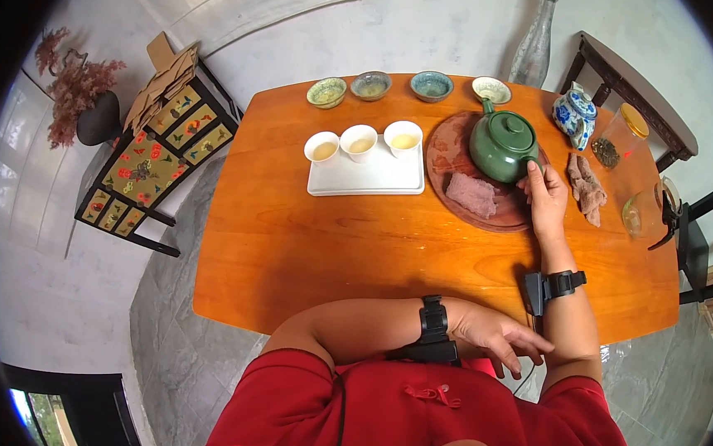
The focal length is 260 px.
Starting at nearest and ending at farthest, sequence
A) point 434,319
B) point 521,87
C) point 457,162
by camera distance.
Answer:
point 434,319 → point 457,162 → point 521,87

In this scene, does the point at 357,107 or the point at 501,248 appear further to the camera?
the point at 357,107

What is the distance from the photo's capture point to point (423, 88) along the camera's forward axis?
1.585ft

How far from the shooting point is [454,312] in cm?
29.5

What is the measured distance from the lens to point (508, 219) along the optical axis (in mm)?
361

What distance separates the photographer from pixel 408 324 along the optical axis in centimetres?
30.1

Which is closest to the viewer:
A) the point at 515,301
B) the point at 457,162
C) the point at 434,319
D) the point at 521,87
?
the point at 434,319

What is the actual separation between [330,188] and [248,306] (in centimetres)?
26.0

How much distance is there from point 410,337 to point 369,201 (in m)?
0.23

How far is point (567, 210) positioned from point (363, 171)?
392mm

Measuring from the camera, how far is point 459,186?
361 millimetres

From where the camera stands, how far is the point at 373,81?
50.7cm

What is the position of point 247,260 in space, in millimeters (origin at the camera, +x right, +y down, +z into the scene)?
(-206, 68, 448)

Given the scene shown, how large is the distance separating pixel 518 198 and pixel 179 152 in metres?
1.17

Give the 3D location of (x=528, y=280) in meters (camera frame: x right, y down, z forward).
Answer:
(0.250, 0.080, 0.303)

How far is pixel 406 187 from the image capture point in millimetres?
423

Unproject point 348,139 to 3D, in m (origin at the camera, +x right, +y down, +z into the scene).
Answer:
(-0.015, -0.145, 0.425)

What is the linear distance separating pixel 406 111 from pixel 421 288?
1.161 ft

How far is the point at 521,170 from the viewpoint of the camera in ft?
1.10

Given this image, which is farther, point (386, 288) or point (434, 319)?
point (386, 288)

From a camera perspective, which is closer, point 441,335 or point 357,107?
point 441,335

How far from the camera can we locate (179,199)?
60.62 inches

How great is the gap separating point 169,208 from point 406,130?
1858 mm
